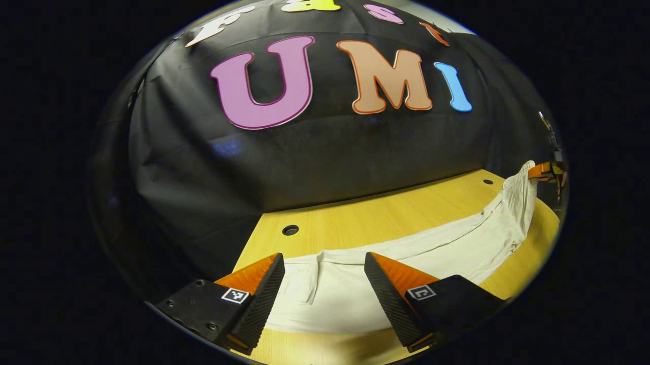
Q1. The surface at (316, 254) vs the pale yellow wooden table seen at (386, 213): is the first one nearer the camera?
A1. yes

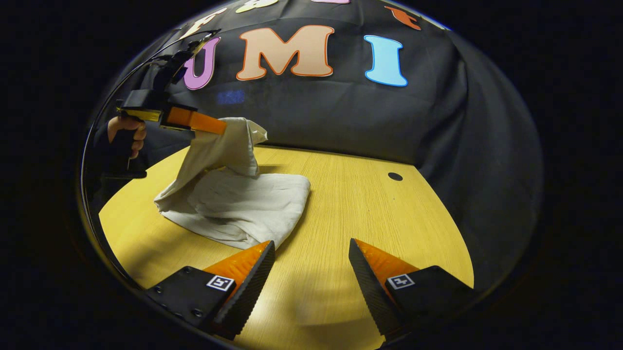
Q2. The surface at (358, 183) vs the white trousers seen at (253, 206): is the first one nearer the camera?
A2. no

